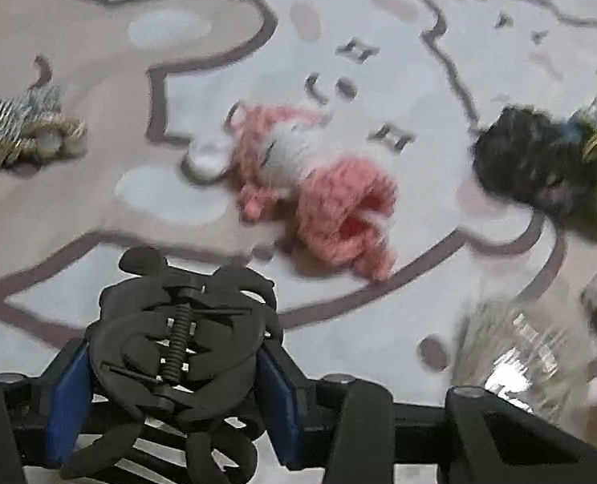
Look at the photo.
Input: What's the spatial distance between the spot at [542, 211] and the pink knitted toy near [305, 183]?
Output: Roughly 20.1 cm
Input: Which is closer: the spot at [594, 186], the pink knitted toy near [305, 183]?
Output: The pink knitted toy near [305, 183]
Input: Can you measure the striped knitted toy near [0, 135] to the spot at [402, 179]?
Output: Roughly 25.6 cm
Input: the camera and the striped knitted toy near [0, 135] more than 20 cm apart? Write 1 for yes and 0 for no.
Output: 1
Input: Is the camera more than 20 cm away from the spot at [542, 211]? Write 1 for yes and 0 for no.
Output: 1
